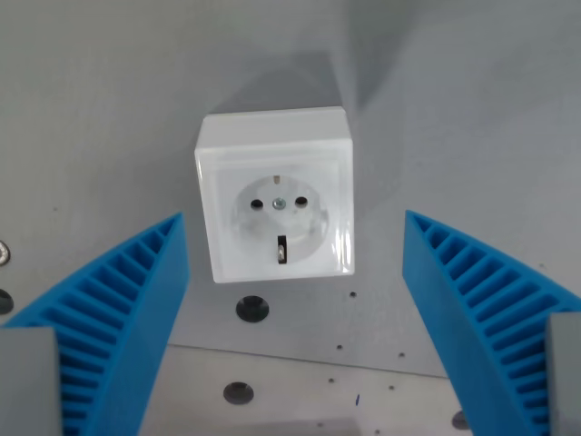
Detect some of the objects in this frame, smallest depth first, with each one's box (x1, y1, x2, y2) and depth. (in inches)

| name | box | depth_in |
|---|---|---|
| white electrical socket | [195, 107, 354, 282] | 9.0 |
| metal screw | [272, 197, 286, 210] | 9.3 |
| metal screw | [0, 241, 10, 266] | 11.1 |

